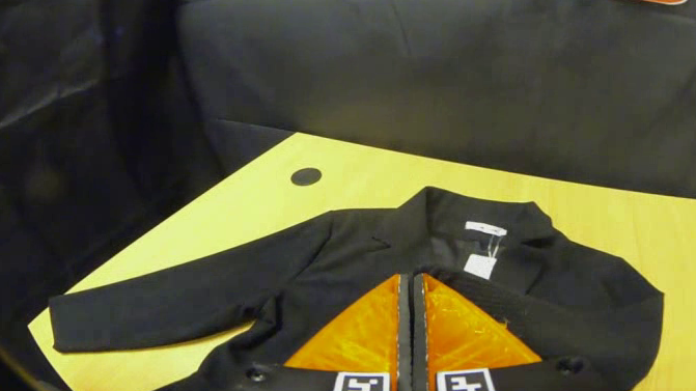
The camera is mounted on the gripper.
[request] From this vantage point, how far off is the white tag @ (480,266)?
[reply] 375 millimeters
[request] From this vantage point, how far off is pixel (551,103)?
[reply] 470 millimeters
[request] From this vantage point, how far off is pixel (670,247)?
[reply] 315 millimeters
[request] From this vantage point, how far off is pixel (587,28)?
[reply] 364 millimeters
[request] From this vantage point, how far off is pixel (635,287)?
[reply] 267 millimeters
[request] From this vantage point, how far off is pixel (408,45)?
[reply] 547 millimeters
